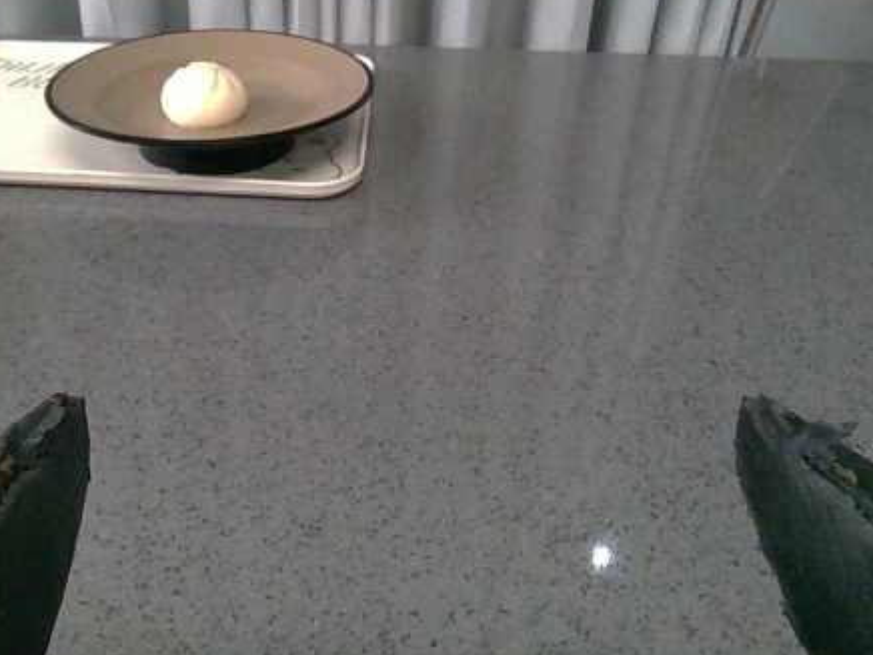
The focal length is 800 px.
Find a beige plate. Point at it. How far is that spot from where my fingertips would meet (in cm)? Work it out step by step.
Where the fingertips would meet: pixel (393, 419), depth: about 10.0 cm
Beige plate: pixel (305, 85), depth: about 58.7 cm
Ahead = object depth - fingertip depth = 58.7 - 10.0 = 48.7 cm
Right of the fingertips: about -2.7 cm
Down from the fingertips: about -13.7 cm
Total distance = sqrt(ahead^2 + right^2 + down^2) = sqrt(48.7^2 + (-2.7)^2 + (-13.7)^2) = 50.7 cm
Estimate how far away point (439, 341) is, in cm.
38.0
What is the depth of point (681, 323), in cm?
39.4
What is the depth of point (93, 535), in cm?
28.1
